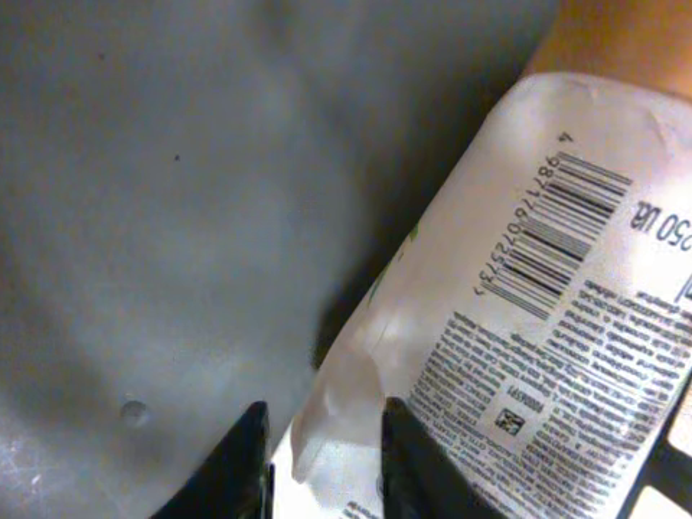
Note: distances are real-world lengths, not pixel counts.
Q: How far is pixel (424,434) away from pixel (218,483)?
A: I'd say 3.5 centimetres.
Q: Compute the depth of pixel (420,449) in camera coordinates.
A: Depth: 7.5 centimetres.
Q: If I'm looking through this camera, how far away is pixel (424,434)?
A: Roughly 8.0 centimetres.
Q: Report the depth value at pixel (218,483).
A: About 6.3 centimetres.
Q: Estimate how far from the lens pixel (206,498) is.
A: Close to 6.0 centimetres.
